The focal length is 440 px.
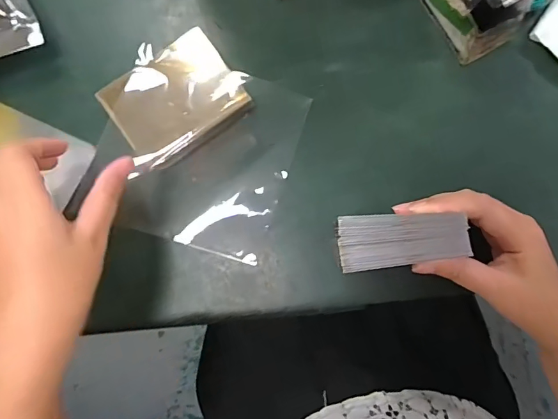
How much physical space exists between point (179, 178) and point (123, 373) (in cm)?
86.7

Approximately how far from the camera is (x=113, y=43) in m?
0.383

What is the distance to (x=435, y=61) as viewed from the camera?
37.5 cm

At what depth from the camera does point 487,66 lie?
36.2 centimetres

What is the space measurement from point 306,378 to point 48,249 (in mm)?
295

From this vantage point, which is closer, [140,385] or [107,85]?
[107,85]

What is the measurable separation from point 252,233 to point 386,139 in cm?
14.4

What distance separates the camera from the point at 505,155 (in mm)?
354

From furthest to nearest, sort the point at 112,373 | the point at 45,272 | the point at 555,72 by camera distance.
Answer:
the point at 112,373
the point at 555,72
the point at 45,272

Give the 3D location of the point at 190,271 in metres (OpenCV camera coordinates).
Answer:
(-0.071, 0.051, 0.377)

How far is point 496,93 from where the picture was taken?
356 mm

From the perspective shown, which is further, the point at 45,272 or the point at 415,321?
the point at 415,321

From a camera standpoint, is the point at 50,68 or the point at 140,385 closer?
the point at 50,68

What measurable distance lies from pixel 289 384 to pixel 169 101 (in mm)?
309

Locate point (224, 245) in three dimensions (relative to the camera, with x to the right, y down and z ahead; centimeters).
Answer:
(-4.3, 3.0, 37.5)

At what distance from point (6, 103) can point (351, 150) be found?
304 millimetres

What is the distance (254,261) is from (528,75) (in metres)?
0.287

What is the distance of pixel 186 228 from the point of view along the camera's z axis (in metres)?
0.381

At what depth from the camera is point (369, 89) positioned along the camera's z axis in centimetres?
37.6

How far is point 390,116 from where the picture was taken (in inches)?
14.94

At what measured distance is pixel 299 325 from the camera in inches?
18.76

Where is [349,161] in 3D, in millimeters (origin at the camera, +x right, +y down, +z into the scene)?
(64, -43, 380)

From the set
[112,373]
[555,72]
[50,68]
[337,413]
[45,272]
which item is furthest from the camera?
[112,373]
